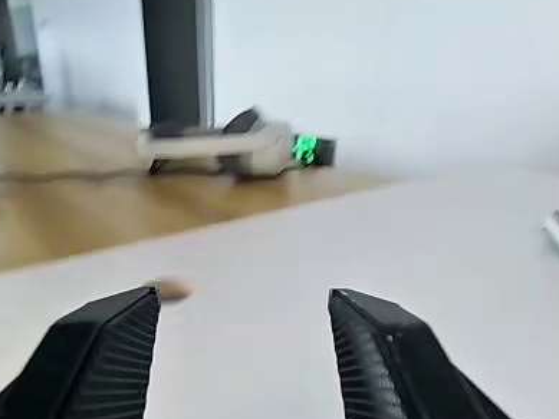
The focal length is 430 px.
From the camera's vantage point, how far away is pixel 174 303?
32.3 centimetres

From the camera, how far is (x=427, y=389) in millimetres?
58

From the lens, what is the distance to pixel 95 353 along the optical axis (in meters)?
0.06

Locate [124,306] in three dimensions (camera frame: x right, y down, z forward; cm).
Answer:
(-3.0, 1.8, 8.0)

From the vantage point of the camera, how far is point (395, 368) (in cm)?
6.1

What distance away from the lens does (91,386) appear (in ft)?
0.20

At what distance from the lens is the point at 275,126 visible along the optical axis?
79.6 centimetres

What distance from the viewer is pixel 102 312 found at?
3.00 inches

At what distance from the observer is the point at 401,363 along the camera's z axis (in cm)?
6.2

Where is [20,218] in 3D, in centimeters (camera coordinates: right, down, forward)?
(-29.5, 1.1, 48.9)

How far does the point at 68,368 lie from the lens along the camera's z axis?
6.0 centimetres

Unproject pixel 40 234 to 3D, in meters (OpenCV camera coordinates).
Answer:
(-0.252, 0.026, 0.451)
